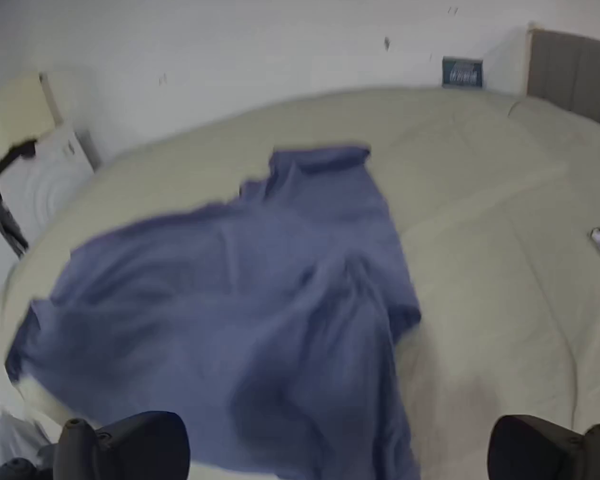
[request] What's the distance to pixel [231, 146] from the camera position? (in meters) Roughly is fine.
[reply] Approximately 0.63 meters
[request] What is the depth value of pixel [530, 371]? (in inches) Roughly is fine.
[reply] Approximately 5 inches
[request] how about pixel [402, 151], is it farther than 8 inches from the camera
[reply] Yep
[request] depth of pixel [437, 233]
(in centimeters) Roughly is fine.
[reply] Approximately 26 centimeters
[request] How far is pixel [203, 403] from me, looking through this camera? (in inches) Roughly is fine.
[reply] Approximately 7 inches
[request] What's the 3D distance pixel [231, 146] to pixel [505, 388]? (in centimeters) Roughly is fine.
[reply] Approximately 67 centimeters
